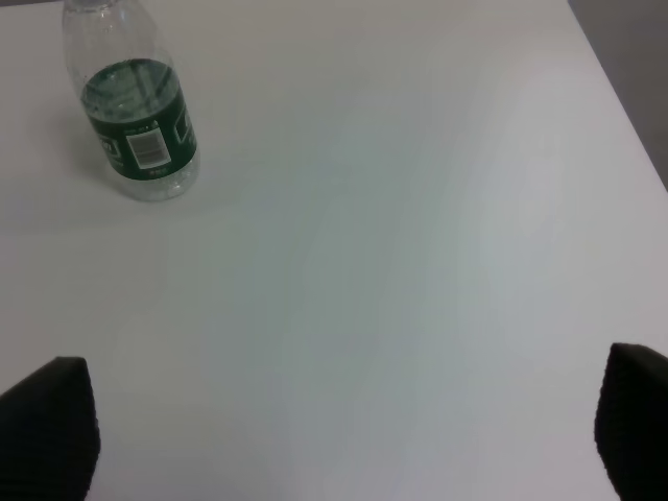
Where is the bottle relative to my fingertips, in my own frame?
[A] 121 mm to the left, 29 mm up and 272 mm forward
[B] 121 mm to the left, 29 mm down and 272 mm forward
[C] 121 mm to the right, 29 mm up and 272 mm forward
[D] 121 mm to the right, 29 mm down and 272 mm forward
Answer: A
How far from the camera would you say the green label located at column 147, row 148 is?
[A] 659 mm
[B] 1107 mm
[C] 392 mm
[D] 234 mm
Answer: C
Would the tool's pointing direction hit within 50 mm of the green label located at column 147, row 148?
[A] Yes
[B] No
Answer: B
